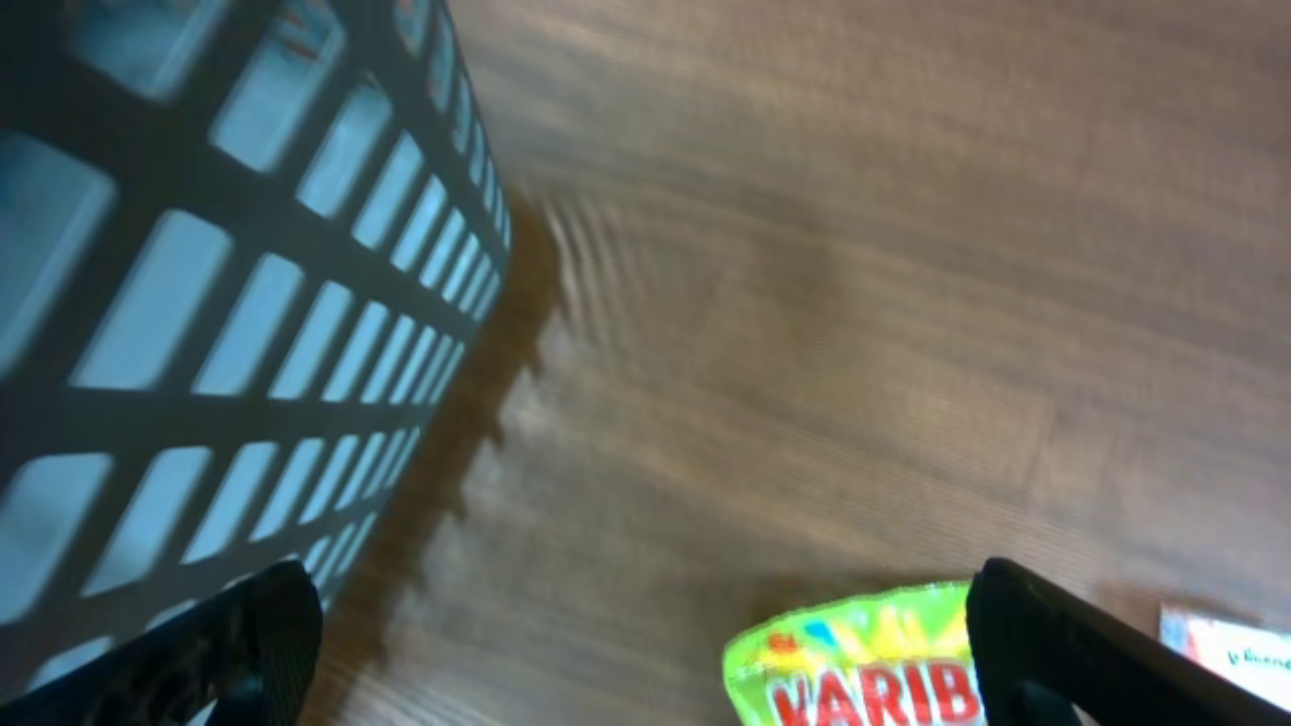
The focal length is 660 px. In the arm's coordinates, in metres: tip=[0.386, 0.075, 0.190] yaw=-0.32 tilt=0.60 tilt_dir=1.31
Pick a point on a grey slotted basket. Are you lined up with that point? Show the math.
Grey slotted basket: at (257, 220)
Going straight down, the gripper lands at: (662, 505)
Error right in the picture: about -0.074 m
Error up in the picture: about 0.063 m
Picture right, in the arm's axes = (cos(yaw), sin(yaw)) = (cos(-0.32), sin(-0.32)) = (0.949, -0.315)
Picture up, in the arm's axes = (-sin(yaw), cos(yaw)) = (0.315, 0.949)
Move = error right * picture right + error up * picture up = -0.074 * (0.949, -0.315) + 0.063 * (0.315, 0.949) = (-0.050, 0.083) m
Goal = tip + move = (0.386, 0.075) + (-0.050, 0.083) = (0.336, 0.158) m
Length of the move = sqrt((-0.050)^2 + 0.083^2) = 0.097 m
Lined up (within 0.02 m)? 0.097 >= 0.02, so no
